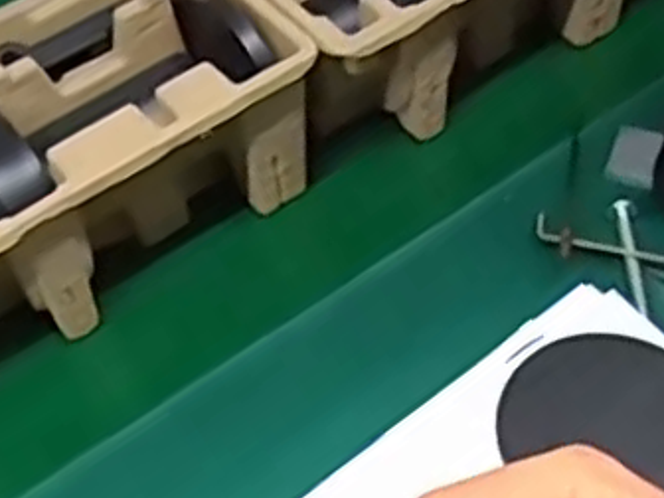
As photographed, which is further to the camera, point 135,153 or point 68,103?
point 68,103

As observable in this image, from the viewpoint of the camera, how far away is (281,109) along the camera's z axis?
1.943ft

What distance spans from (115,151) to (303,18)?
120mm

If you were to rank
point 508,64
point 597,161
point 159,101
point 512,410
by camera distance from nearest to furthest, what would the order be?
point 512,410
point 159,101
point 597,161
point 508,64

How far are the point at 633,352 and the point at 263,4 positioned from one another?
252 millimetres

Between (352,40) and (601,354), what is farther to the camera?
(352,40)

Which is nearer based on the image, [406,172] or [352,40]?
[352,40]

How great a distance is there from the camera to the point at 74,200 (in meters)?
0.53

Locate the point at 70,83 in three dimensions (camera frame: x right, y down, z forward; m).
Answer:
(-0.138, -0.087, 0.609)

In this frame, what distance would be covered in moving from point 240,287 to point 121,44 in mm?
155

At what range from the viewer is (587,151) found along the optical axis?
63.4 cm

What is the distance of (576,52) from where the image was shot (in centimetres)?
70.6

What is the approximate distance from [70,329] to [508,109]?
289 mm

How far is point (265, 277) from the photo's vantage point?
2.222 feet

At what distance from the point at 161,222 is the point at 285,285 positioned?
9.2cm

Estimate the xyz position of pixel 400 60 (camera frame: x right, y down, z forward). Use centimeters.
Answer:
(3.7, -10.1, 61.7)

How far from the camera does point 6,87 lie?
0.58 meters

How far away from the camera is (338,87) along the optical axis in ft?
2.02

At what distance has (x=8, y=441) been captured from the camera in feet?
2.10

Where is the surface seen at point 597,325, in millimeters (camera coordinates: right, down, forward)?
(120, 34, 524)

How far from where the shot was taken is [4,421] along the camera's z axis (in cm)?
63.8

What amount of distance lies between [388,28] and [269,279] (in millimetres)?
174

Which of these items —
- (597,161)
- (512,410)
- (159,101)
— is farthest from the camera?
(597,161)
